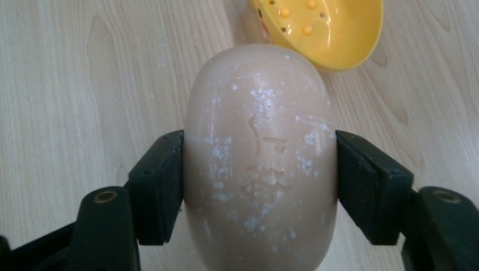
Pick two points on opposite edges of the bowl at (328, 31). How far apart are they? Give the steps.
Physical span ~ 6.5 cm
Edge pixels: (269, 35), (380, 35)
Span in the image = 380 - 269 = 111 px
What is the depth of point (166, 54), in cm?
20.1
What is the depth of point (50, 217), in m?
0.180
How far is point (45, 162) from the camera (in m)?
0.186
